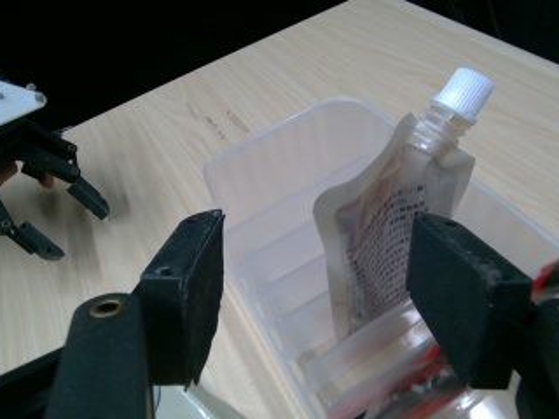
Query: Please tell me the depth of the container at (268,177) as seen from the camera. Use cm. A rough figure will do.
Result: Looks like 29 cm.
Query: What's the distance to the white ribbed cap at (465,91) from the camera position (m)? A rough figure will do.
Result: 0.15 m from the camera.
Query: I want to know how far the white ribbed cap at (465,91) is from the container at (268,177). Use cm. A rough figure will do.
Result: ~16 cm
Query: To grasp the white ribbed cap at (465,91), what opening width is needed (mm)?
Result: Probably around 15 mm.
